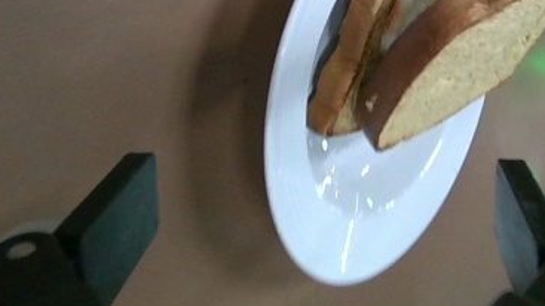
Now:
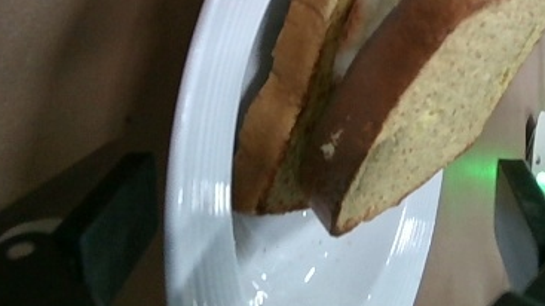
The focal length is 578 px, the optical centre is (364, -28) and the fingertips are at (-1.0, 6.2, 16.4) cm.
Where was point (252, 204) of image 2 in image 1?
[324, 130]
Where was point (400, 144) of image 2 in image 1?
[421, 101]
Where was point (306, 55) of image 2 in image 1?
[360, 38]
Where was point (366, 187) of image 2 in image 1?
[397, 126]
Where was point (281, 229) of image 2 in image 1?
[346, 141]
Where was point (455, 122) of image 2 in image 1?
[475, 78]
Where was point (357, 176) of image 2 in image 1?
[388, 122]
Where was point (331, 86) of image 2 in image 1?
[379, 55]
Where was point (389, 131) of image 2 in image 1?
[409, 97]
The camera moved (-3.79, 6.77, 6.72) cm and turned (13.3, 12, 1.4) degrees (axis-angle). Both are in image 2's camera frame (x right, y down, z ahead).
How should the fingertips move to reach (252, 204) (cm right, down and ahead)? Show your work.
In image 1: (324, 130)
Lens distortion: small
With the camera's turn undone = (324, 130) rotated by (-13.3, -12, -1.4) degrees = (194, 300)
Disparity in y = 300 - 204 = 96 px
Pixels from centre = 300 - (-28) = 328 px
Depth = (focal length * move down - pixels from centre * move ahead) / disparity = (578 * 6.77 - 328 * 6.72) / 96 = (3913.06 - 2204.16) / 96 = 1708.9 / 96 = 17.8 cm
Right of the camera = (x - centre x) * depth / focal length = (252 - 364) * 17.8 / 578 = -3.4 cm
Down from the camera = (y - centre y) * depth / focal length = (204 - (-28)) * 17.8 / 578 = 7.1 cm
Offset = (right, down, depth) - fingertips = (-3.4, 7.1, 17.8) - (-1.0, 6.2, 16.4) = (-2.4, 0.9, 1.4) cm
Between the fingers? maybe
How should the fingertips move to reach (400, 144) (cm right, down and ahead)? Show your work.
In image 1: (421, 101)
Lens distortion: small
With the camera's turn undone = (421, 101) rotated by (-13.3, -12, -1.4) degrees = (304, 253)
Disparity in y = 253 - 144 = 109 px
Pixels from centre = 253 - (-28) = 281 px
Depth = (focal length * move down - pixels from centre * move ahead) / disparity = (578 * 6.77 - 281 * 6.72) / 109 = (3913.06 - 1888.32) / 109 = 2024.74 / 109 = 18.6 cm
Right of the camera = (x - centre x) * depth / focal length = (400 - 364) * 18.6 / 578 = 1.2 cm
Down from the camera = (y - centre y) * depth / focal length = (144 - (-28)) * 18.6 / 578 = 5.5 cm
Offset = (right, down, depth) - fingertips = (1.2, 5.5, 18.6) - (-1.0, 6.2, 16.4) = (2.2, -0.7, 2.2) cm
Between the fingers? no
